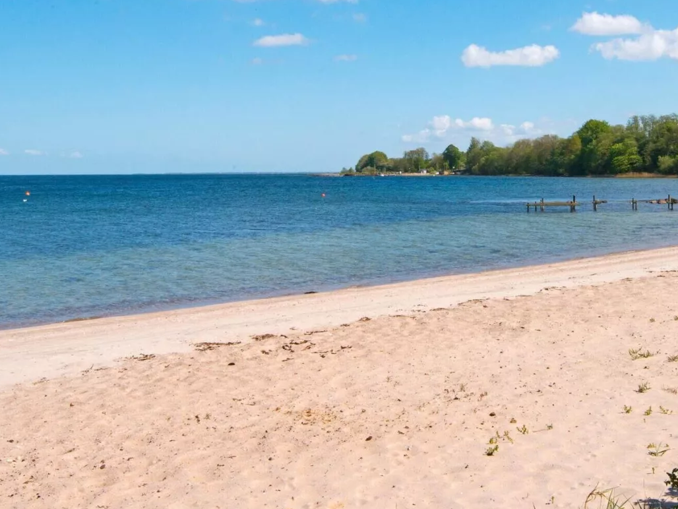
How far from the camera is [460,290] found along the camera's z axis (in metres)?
17.1

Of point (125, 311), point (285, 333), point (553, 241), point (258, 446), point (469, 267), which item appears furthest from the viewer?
point (553, 241)

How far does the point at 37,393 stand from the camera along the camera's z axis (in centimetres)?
1010

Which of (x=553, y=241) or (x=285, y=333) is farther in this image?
(x=553, y=241)

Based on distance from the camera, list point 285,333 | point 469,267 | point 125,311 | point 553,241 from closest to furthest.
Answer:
point 285,333
point 125,311
point 469,267
point 553,241

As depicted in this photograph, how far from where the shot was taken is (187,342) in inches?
505

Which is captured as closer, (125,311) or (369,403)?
(369,403)

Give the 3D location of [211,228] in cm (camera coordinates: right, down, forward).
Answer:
(-783, -165, 4485)

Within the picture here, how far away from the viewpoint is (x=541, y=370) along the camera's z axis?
9.02m

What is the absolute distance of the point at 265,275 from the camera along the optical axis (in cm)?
2360

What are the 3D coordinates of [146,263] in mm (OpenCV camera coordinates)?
(-7300, 318, 27879)

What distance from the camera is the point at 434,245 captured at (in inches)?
1238

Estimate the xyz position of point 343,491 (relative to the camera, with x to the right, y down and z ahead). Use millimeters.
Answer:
(46, 2025, 6106)

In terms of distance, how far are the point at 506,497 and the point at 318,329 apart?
7.66 metres

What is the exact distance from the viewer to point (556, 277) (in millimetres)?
18460

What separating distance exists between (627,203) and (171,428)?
198 ft

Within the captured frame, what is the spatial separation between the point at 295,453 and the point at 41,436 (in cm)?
310

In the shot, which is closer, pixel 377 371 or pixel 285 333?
pixel 377 371

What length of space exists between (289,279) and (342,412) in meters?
14.6

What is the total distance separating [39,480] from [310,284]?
14740 millimetres

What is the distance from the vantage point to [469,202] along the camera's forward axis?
72.3 metres

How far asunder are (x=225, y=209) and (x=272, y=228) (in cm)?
2374

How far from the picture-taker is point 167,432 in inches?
316
